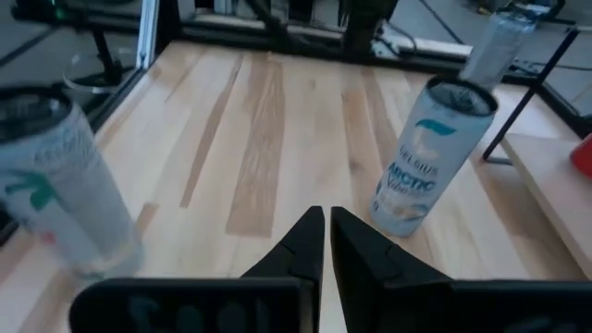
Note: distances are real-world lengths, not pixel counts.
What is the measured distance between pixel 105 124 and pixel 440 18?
13.680ft

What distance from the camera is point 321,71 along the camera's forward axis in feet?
1.79

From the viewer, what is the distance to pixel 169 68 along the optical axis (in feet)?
1.63

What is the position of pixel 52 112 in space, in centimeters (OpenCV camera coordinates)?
(-13.2, -3.0, 15.8)

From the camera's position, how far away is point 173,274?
261 millimetres

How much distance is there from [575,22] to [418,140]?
200.48 inches

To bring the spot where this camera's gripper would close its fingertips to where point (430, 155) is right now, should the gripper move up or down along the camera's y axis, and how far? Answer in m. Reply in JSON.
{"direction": "up", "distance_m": 0.029}

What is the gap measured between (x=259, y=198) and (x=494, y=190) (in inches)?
11.77

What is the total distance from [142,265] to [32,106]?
15.8 centimetres

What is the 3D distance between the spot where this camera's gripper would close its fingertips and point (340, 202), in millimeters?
234

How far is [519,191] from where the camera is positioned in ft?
1.26

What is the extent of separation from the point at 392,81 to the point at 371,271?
0.55 meters

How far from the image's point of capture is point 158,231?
28.8 cm

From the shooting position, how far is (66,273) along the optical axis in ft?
0.82

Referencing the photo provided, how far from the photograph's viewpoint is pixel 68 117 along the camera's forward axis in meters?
0.16

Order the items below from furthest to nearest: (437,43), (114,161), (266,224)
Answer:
(437,43) → (114,161) → (266,224)

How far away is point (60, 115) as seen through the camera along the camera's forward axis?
0.514ft

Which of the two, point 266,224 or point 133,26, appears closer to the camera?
point 266,224

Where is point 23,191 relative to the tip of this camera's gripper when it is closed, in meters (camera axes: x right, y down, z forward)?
(-0.154, -0.007, 0.045)

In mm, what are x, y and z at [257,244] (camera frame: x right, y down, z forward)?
(-40, 74, 290)

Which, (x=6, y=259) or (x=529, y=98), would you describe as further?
(x=529, y=98)

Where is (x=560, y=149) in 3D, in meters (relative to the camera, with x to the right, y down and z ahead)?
(0.333, -0.024, 0.378)

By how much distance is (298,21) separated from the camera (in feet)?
2.11

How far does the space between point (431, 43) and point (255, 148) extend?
0.54m

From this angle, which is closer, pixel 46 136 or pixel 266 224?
pixel 46 136

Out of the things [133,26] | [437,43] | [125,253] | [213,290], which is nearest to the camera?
[213,290]

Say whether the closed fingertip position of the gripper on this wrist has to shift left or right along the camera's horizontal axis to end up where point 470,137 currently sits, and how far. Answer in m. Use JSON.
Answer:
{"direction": "right", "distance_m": 0.114}
